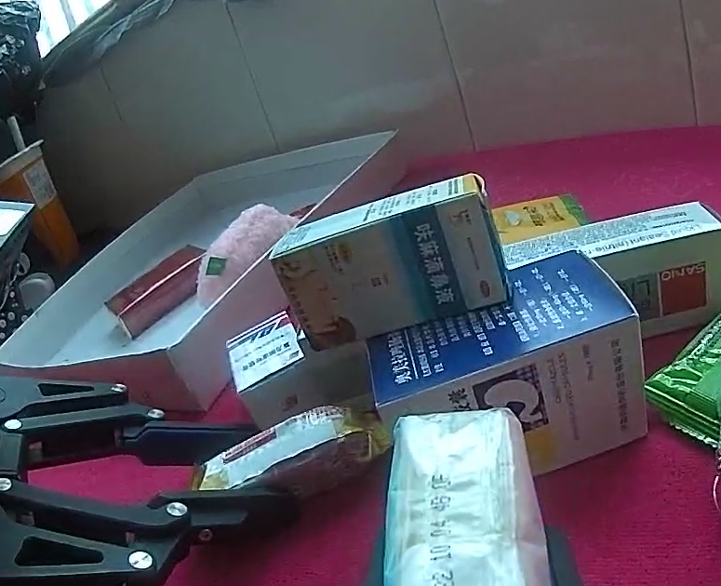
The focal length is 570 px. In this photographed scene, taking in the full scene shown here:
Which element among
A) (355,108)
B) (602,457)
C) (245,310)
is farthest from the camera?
(355,108)

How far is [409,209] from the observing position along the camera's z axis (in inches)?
6.68

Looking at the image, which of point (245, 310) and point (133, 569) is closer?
point (133, 569)

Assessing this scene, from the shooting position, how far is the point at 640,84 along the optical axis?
417mm

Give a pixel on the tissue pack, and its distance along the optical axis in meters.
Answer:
[463, 539], 0.082 meters

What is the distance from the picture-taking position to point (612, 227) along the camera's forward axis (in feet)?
0.691

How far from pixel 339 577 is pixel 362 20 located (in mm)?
460

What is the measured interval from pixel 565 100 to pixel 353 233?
0.359 metres

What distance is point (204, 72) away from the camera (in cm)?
56.3

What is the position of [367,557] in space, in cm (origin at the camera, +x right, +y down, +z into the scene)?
(0.0, 8.5, 17.2)

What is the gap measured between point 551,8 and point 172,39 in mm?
380

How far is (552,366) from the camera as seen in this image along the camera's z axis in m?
0.154

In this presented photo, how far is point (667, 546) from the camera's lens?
132 millimetres

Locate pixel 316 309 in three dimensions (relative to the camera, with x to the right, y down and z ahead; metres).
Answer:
(-0.014, 0.005, 0.185)

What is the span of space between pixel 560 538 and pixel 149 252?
20.71 inches

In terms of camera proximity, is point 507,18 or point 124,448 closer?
point 124,448

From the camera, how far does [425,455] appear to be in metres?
0.100

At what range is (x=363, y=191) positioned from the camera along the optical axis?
0.429 metres
